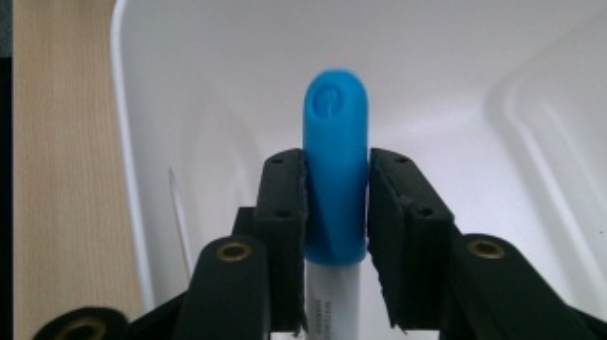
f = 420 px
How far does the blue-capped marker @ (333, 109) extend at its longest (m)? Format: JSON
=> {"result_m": 0.045}
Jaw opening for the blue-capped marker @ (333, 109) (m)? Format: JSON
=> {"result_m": 0.013}
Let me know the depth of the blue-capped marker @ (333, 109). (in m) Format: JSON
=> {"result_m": 0.097}
